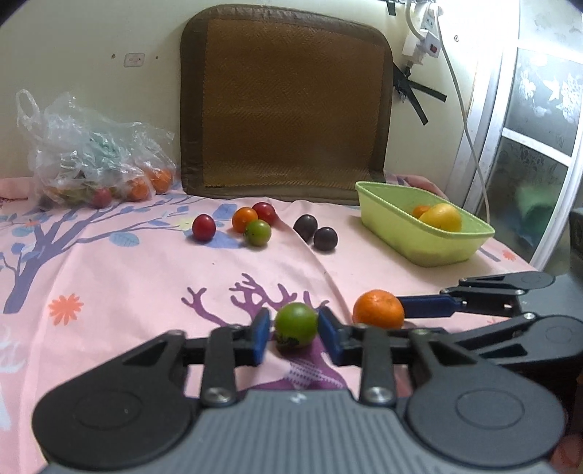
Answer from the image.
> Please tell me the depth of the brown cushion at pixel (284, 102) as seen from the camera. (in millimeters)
410
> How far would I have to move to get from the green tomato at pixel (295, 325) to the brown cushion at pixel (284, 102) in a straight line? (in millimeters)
394
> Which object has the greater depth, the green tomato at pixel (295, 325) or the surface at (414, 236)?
surface at (414, 236)
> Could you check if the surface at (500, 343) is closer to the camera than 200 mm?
yes
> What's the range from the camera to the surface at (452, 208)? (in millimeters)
306
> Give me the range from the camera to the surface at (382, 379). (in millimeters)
65
